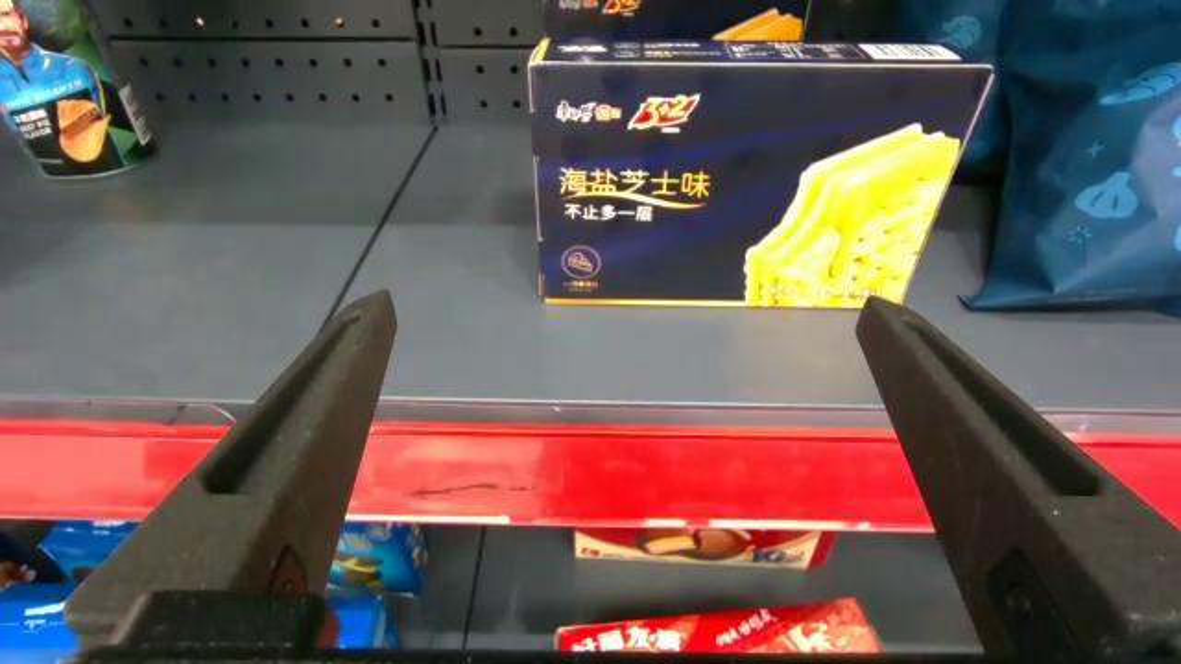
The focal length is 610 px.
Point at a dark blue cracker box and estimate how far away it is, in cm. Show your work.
Pixel: (744, 159)
Edge pixels: (536, 170), (949, 177)
Apparent size = √((949 - 536)² + (177 - 170)²) = 413 px
Actual size ≈ 15.8 cm
Depth = focal length × actual size / apparent size = 610 × 15.8 / 413 = 23.3 cm
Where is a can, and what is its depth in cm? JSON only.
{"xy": [71, 113], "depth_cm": 36.7}
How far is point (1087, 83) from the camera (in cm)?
25.7
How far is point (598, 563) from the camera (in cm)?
60.8
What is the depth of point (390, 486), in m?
0.230
